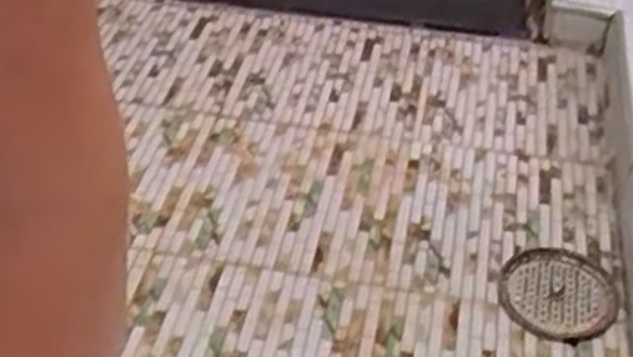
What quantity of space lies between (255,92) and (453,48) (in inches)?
14.81

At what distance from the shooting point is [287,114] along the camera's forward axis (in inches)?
57.30

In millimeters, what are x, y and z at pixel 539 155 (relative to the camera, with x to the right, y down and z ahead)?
(332, -34, 1346)

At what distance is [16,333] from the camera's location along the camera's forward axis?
0.890ft

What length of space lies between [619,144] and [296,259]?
0.52 meters

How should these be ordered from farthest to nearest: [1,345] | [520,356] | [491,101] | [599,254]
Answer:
[491,101] → [599,254] → [520,356] → [1,345]

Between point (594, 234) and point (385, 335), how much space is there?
355 mm

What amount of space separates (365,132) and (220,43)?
0.34 meters

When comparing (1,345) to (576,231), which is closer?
(1,345)

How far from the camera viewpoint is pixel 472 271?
1158 millimetres

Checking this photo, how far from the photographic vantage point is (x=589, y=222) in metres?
1.24

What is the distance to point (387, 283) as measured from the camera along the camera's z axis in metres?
1.15

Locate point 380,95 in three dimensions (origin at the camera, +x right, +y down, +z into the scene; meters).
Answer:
(0.104, -0.135, 1.480)

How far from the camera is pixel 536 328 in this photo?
109.8cm

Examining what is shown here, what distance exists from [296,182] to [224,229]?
13.7 cm

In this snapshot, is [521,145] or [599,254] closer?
[599,254]

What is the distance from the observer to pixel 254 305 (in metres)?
1.13

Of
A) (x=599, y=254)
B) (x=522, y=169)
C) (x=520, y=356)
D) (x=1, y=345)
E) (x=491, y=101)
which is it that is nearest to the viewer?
(x=1, y=345)

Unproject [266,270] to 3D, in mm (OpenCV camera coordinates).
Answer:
(-64, 117, 1159)

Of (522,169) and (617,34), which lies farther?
(617,34)

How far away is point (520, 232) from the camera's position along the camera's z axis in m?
1.21

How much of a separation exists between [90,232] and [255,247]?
0.92 metres

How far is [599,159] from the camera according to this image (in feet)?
4.42
